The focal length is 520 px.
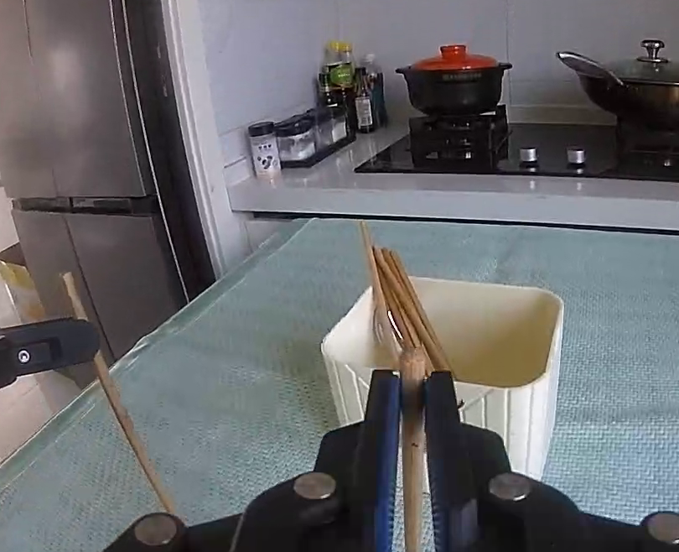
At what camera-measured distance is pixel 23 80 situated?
118.7cm

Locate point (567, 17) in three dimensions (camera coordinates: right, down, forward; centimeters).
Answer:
(55.5, -64.6, 107.5)

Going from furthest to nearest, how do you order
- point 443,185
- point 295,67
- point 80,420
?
point 295,67 → point 443,185 → point 80,420

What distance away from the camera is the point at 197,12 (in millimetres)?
878

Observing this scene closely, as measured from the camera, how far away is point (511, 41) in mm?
1173

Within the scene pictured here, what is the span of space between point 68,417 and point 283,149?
2.384 ft

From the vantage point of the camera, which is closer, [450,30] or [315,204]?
[315,204]

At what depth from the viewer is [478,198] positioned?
809 mm

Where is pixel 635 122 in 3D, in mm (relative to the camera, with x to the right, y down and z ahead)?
(557, -291, 830)

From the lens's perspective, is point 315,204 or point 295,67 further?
point 295,67

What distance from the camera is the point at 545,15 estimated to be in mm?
1102

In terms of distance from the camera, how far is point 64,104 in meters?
1.120

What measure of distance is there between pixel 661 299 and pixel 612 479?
299mm

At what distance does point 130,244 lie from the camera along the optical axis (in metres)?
1.198

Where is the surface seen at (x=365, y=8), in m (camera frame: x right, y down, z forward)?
(0.054, -0.741, 1.301)

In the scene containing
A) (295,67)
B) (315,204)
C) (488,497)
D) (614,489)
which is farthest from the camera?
(295,67)

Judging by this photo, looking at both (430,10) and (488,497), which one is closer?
(488,497)

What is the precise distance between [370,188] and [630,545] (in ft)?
2.851

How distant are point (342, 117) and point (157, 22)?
541 mm

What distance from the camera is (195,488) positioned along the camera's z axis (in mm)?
423

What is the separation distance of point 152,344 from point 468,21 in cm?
109.4

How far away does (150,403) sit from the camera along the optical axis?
1.779 ft

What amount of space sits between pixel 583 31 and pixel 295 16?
73.0 centimetres
